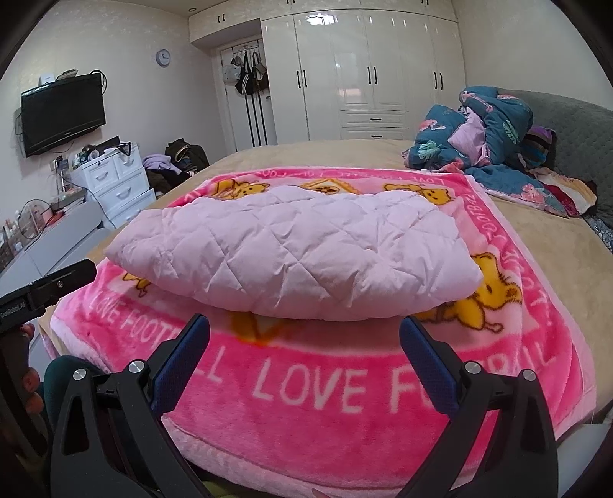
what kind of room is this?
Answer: It looks like a bedroom, with a bed, wardrobes and a wall-mounted TV.
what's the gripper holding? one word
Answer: Nothing
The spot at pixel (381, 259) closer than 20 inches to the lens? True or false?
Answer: True.
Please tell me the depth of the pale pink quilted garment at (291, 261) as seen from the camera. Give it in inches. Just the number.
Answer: 10.6
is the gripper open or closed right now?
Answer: The gripper is open, with its two fingers spread apart.
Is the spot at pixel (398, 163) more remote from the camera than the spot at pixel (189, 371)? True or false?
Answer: True.
